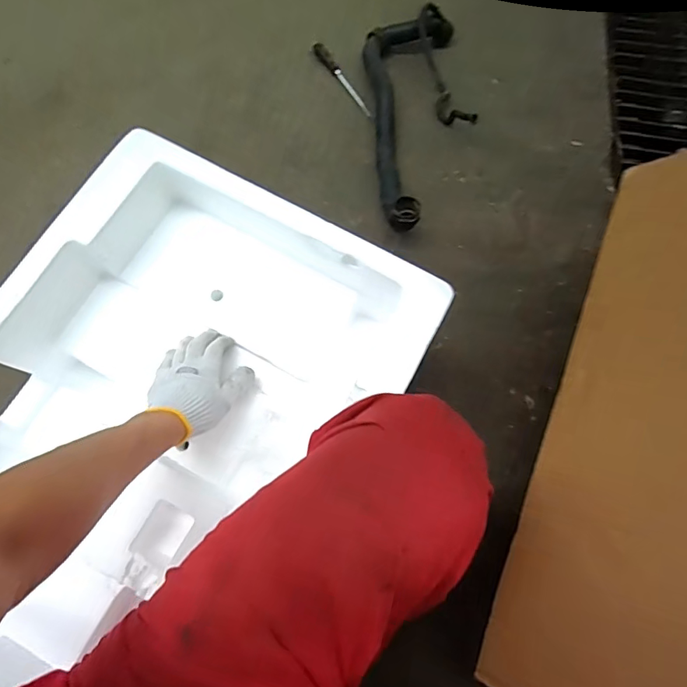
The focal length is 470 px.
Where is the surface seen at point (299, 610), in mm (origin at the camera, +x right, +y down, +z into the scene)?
(-29, 174, 305)

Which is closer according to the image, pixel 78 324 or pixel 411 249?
pixel 78 324

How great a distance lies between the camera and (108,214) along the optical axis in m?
0.655

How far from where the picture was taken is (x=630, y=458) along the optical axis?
472mm

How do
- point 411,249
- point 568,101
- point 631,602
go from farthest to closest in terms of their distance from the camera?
point 568,101 > point 411,249 > point 631,602

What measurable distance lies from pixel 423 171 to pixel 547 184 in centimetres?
26.5

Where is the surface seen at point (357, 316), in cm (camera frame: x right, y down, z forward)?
(2.4, -4.6, 79.3)

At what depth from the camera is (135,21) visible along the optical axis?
123.9 centimetres

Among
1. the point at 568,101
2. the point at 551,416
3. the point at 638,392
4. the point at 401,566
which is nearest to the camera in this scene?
the point at 401,566

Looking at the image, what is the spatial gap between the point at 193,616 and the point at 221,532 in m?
0.057

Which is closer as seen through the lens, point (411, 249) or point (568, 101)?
point (411, 249)

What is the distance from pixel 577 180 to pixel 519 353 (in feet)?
1.419

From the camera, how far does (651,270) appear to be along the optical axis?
587 millimetres

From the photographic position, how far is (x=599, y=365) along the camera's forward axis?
22.11 inches

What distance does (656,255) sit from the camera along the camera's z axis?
59.5cm

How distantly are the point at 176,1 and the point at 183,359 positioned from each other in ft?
3.861

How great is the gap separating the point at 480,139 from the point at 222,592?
39.92 inches

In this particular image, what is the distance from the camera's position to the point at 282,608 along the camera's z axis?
11.99 inches

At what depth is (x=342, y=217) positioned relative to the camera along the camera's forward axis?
3.142 ft

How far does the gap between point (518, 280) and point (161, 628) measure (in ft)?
2.639

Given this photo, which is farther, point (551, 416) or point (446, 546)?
point (551, 416)

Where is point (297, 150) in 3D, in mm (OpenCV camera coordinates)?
(-102, -427, 1029)

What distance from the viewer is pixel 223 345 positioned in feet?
2.180
